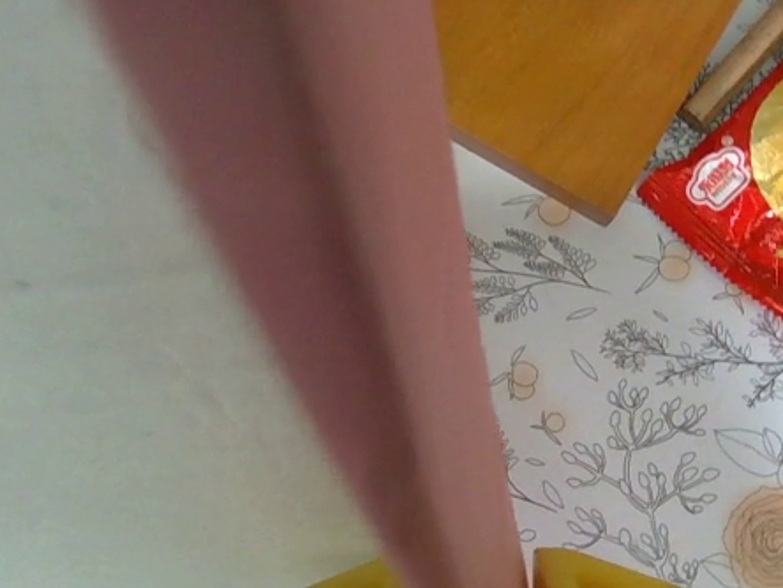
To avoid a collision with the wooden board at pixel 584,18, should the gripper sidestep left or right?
Left
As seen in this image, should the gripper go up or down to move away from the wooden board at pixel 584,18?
Down
